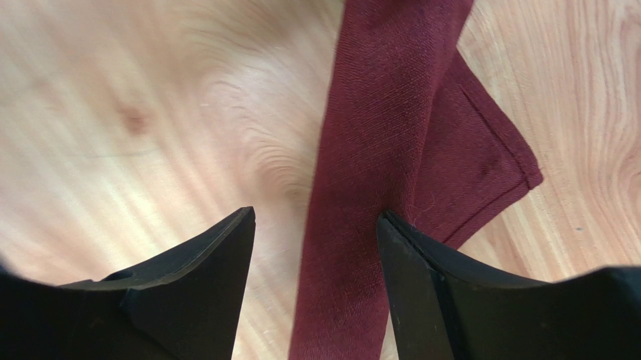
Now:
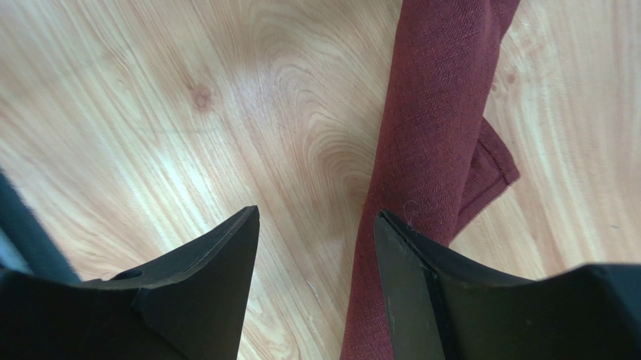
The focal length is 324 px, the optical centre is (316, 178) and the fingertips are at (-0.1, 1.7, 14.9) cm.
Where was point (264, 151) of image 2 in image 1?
[202, 170]
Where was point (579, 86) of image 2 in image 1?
[533, 84]
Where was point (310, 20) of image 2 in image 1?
[235, 34]
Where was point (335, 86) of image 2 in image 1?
[268, 100]
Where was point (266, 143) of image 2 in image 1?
[203, 162]
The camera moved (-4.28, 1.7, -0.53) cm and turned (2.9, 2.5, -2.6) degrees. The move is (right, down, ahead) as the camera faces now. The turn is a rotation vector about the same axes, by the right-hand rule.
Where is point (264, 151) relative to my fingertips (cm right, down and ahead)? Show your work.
Same point in image 1: (202, 170)
Lens distortion: small
Without the rotation = (202, 170) rotated by (-2.9, -2.5, 2.6) degrees = (186, 181)
Shift in x = 186 - 264 = -78 px
Pixels from centre = 186 - 316 = -130 px
Depth = (focal length * move right - pixels from centre * move ahead) / shift = (324 * (-4.28) - (-130) * (-0.53)) / (-78) = (-1386.72 - 68.9) / (-78) = -1455.62 / (-78) = 18.7 cm
Right of the camera = (x - centre x) * depth / focal length = (264 - 316) * 18.7 / 324 = -3.0 cm
Down from the camera = (y - centre y) * depth / focal length = (151 - 178) * 18.7 / 324 = -1.6 cm
From the fingertips = (right, down, depth) - fingertips = (-3.0, -1.6, 18.7) - (-0.1, 1.7, 14.9) = (-2.9, -3.3, 3.8) cm
Between the fingers? no
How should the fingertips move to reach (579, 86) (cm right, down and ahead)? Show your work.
Same point in image 1: (533, 84)
Lens distortion: small
Without the rotation = (533, 84) rotated by (-2.9, -2.5, 2.6) degrees = (514, 113)
Shift in x = 514 - 579 = -65 px
Pixels from centre = 514 - 316 = 198 px
Depth = (focal length * move right - pixels from centre * move ahead) / shift = (324 * (-4.28) - 198 * (-0.53)) / (-65) = (-1386.72 - (-104.94)) / (-65) = -1281.78 / (-65) = 19.7 cm
Right of the camera: about 16.2 cm
Down from the camera: about -5.7 cm
From the fingertips = (right, down, depth) - fingertips = (16.2, -5.7, 19.7) - (-0.1, 1.7, 14.9) = (16.3, -7.4, 4.8) cm
Between the fingers? no
